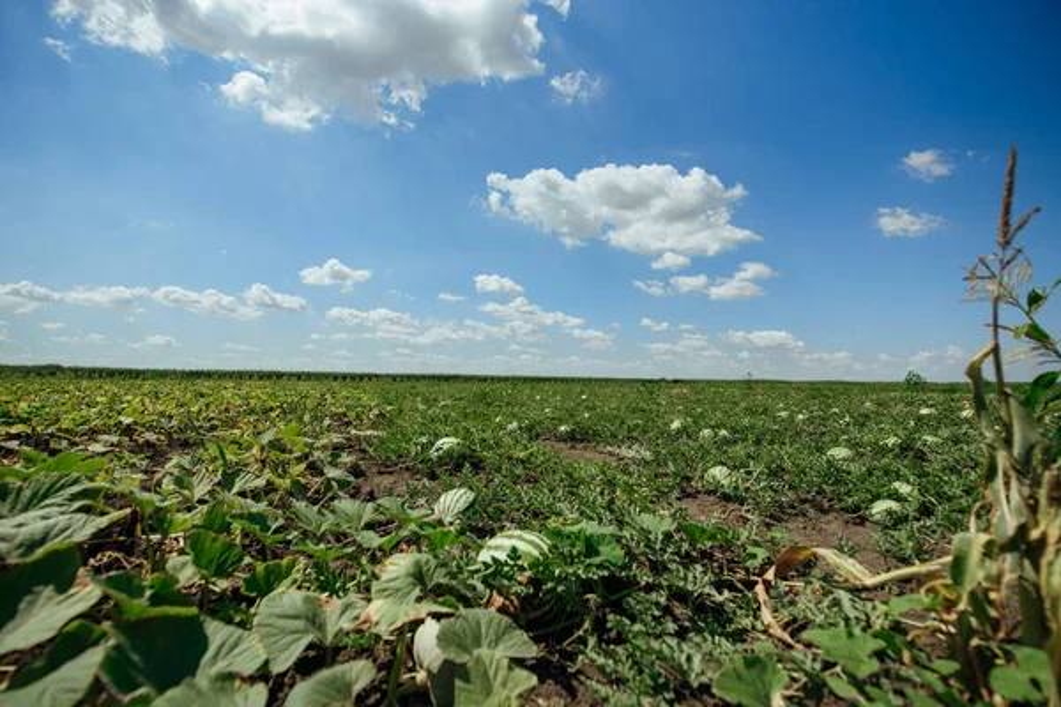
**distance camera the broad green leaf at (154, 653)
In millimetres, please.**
1319 mm

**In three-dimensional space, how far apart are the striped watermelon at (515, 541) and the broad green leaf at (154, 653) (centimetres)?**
108.5 cm

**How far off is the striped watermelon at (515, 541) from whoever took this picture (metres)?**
2.045 m

